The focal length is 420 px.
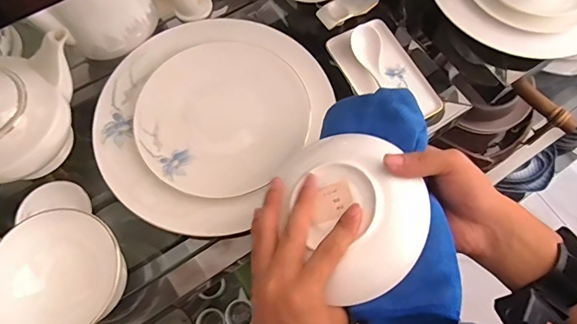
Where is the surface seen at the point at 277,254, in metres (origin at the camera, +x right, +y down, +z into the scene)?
(-0.008, 0.071, 0.328)

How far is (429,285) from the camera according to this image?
11.98 inches

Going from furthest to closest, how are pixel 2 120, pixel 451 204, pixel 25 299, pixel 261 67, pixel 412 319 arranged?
pixel 261 67 > pixel 2 120 > pixel 25 299 > pixel 451 204 > pixel 412 319

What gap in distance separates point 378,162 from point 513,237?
124mm

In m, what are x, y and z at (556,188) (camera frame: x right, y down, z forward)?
(0.977, 0.097, 1.514)

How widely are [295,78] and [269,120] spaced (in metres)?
0.060

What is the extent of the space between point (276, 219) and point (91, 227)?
0.190m

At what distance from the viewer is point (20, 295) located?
37.7 cm

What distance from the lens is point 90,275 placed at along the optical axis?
406 mm

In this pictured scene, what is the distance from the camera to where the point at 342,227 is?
0.324 metres

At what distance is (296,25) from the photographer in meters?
0.626

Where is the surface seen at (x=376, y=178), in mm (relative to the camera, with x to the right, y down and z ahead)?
(71, 13, 338)

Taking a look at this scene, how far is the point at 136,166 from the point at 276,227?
0.718 ft

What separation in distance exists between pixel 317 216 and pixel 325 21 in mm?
302

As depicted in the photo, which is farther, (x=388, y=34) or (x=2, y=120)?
(x=388, y=34)

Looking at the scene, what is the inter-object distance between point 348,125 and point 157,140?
0.730ft

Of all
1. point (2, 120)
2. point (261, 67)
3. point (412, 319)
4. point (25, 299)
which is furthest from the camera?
point (261, 67)

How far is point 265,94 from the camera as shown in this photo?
1.643 feet

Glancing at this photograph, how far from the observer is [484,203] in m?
0.335

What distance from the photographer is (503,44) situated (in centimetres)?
52.6

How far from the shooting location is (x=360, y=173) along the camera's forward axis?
347mm

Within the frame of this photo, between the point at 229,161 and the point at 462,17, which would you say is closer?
the point at 229,161

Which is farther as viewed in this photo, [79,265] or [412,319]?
[79,265]
